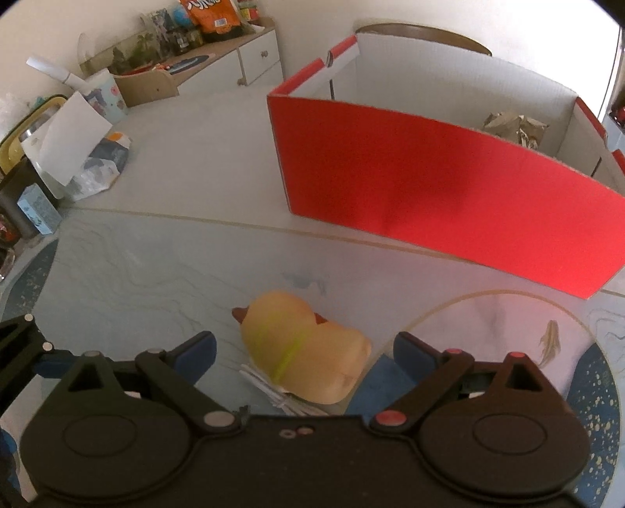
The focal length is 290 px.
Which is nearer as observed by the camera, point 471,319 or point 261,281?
point 471,319

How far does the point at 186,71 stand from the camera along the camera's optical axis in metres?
0.508

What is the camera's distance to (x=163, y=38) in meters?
0.616

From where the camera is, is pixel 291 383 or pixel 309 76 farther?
pixel 309 76

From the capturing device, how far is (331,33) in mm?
789

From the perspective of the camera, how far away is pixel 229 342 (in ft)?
0.615

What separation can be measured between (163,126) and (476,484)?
20.73 inches

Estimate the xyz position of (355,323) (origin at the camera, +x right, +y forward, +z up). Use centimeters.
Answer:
(3.2, 18.7, -4.0)

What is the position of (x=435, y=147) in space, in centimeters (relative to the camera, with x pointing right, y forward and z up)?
(7.0, 13.8, 6.3)

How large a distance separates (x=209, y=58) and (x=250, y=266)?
2.139ft

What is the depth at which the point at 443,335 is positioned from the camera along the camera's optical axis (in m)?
0.174

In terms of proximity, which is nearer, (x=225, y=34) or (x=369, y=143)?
(x=369, y=143)

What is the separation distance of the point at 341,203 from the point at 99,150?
0.352 meters

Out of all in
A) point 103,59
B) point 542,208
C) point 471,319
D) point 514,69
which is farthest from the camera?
point 103,59

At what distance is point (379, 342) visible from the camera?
177 mm

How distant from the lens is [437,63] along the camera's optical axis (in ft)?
0.797

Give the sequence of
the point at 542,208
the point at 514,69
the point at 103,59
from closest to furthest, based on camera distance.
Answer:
the point at 542,208 < the point at 514,69 < the point at 103,59

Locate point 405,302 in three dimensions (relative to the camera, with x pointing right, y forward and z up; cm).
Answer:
(6.8, 19.1, -2.7)

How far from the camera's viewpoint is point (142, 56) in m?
0.571

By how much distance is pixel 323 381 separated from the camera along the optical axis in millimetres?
129

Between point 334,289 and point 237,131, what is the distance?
0.268 metres

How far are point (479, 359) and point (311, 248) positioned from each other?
14.9cm

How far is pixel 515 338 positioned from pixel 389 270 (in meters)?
0.111
